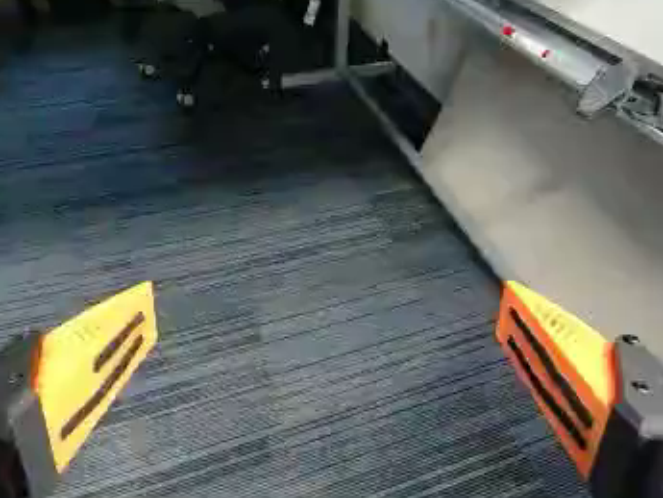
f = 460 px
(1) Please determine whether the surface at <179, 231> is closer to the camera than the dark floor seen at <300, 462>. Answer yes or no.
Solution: no
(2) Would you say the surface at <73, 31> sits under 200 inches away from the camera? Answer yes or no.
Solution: yes
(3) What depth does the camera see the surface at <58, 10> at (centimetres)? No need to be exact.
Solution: Estimated at 247 centimetres.
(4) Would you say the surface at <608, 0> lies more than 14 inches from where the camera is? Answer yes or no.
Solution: yes
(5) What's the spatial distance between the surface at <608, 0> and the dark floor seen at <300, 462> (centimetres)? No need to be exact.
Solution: Just about 103 centimetres.
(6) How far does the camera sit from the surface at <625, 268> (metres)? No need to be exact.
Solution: 0.99 metres from the camera.
